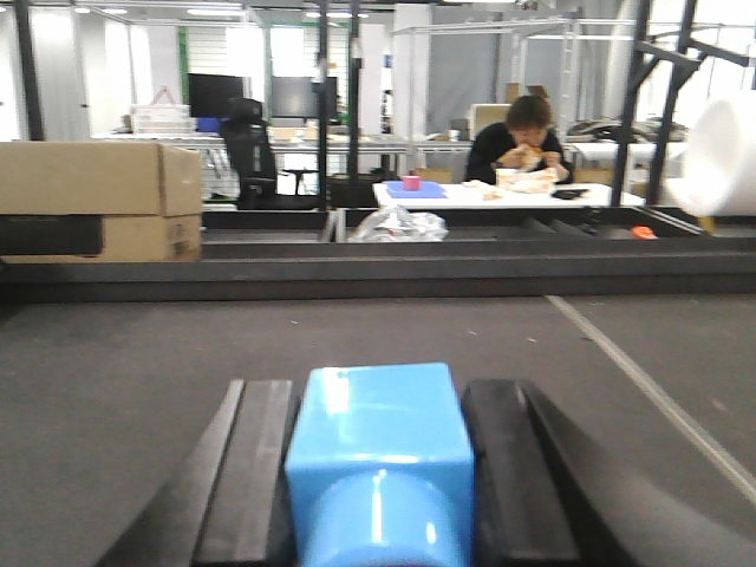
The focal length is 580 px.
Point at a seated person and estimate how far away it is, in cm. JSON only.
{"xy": [520, 129], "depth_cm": 239.9}
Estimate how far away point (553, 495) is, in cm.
8.1
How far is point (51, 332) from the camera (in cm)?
93.4
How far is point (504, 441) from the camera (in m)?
0.09
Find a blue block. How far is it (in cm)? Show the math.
Pixel: (379, 432)
Endpoints: (285, 464), (473, 464)
Span in pixels = 473 - 285 = 188 px
True span ≈ 2.7 cm
Distance = focal length × true span / span in pixels = 580 × 2.7 / 188 = 8.3 cm
